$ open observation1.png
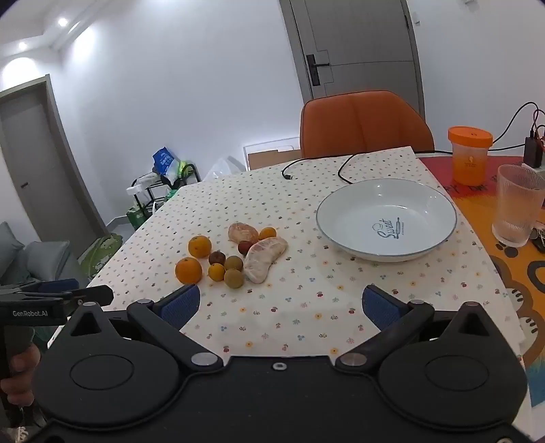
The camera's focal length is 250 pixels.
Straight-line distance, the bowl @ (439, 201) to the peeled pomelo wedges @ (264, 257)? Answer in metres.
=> Approximately 0.280 m
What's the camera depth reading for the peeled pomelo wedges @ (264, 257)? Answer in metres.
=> Approximately 0.353 m
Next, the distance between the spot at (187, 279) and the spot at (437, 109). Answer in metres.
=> Approximately 1.697 m
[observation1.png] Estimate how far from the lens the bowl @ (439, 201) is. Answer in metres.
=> Approximately 0.335 m
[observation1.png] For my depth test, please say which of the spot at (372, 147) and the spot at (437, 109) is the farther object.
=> The spot at (437, 109)
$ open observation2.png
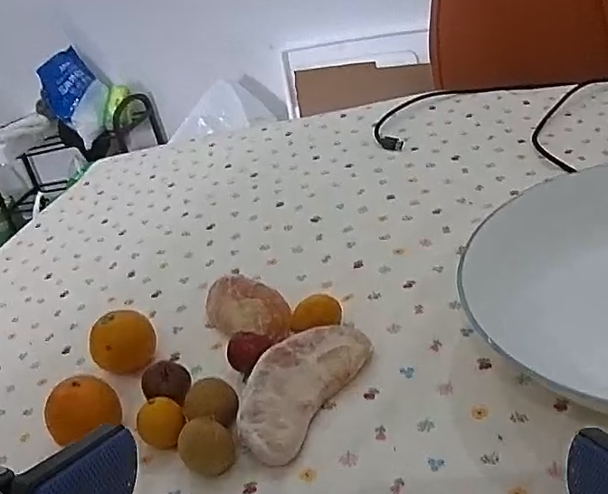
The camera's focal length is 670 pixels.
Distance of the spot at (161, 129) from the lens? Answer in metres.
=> Approximately 2.154 m
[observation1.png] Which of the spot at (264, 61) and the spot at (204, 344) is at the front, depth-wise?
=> The spot at (204, 344)
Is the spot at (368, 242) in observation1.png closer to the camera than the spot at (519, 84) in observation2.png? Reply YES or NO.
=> YES
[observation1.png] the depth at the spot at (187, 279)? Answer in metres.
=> Approximately 0.344 m
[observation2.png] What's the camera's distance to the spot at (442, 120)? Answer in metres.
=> Approximately 0.590 m
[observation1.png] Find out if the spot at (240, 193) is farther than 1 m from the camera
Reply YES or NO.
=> NO
